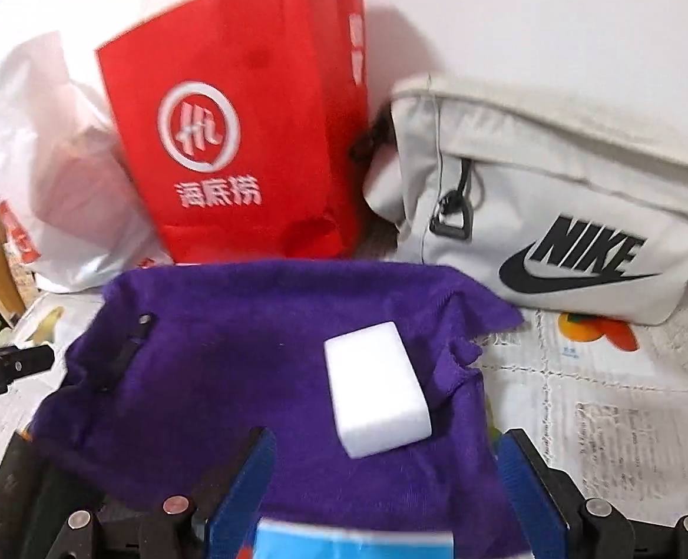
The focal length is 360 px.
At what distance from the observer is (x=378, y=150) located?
1.075 ft

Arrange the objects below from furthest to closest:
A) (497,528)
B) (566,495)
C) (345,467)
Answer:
(345,467)
(497,528)
(566,495)

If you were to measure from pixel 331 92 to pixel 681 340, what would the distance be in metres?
0.394

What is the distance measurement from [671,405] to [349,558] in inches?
11.00

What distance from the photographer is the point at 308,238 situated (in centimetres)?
32.7

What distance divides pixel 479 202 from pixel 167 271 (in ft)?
0.948

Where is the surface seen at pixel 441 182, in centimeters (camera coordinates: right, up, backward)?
(7.3, 7.7, -26.9)

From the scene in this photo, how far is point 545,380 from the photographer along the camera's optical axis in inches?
9.18

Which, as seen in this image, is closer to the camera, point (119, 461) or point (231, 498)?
point (231, 498)

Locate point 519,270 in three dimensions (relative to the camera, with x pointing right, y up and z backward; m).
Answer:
(0.135, 0.010, -0.259)

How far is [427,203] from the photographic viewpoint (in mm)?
281

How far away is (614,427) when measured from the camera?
19.3 centimetres

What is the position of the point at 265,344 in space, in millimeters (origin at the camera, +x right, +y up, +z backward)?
(-64, -51, -286)

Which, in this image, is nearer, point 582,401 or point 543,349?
point 582,401

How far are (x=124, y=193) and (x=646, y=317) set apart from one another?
564 mm

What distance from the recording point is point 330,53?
0.240 m

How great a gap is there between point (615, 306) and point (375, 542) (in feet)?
0.885

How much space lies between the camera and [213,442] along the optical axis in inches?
8.85

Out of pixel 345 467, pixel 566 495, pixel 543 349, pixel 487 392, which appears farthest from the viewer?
pixel 543 349

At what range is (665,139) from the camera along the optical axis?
0.201 m

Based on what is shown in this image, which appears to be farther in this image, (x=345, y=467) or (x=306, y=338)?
(x=306, y=338)

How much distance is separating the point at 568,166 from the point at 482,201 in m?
0.072

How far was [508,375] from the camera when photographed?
242mm
